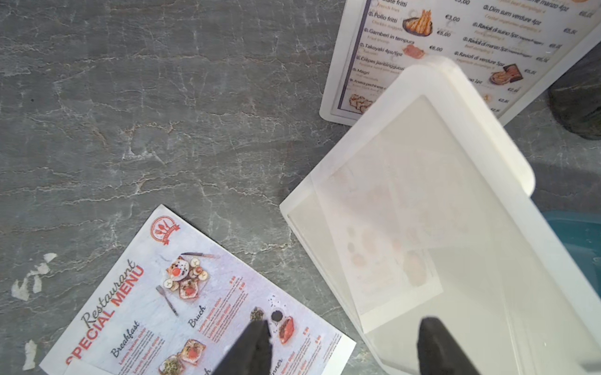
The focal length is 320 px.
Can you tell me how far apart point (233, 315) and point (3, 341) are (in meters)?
0.17

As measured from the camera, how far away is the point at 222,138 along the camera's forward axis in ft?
1.01

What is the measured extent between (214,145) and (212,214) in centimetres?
6.0

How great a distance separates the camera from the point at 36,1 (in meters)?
0.32

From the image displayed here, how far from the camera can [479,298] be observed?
13.5cm

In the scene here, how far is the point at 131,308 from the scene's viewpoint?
0.29 metres

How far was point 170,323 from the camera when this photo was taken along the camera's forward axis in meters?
0.29

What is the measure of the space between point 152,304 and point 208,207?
0.278ft

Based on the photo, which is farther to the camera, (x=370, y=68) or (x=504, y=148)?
(x=370, y=68)

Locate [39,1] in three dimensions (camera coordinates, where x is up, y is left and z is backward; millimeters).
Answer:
(165, 242, -315)

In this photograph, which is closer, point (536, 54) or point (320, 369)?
point (536, 54)

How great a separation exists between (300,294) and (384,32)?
0.719 ft

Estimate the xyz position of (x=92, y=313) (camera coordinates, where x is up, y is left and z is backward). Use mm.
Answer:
(-94, 165, -288)

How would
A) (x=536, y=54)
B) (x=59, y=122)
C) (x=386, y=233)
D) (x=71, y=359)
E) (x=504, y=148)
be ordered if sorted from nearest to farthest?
(x=504, y=148)
(x=386, y=233)
(x=536, y=54)
(x=71, y=359)
(x=59, y=122)

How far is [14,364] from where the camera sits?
0.926ft

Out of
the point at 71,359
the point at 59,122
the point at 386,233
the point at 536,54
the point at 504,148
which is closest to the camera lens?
the point at 504,148

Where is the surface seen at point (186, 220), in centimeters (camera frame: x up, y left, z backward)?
(-2.6, 9.9, -29.9)

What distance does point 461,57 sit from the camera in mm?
216

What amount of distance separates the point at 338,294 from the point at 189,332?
0.13m

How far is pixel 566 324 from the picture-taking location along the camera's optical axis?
0.10 m

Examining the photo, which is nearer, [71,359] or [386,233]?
[386,233]

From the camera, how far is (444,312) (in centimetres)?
16.3

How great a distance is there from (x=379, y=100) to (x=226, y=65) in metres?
0.23
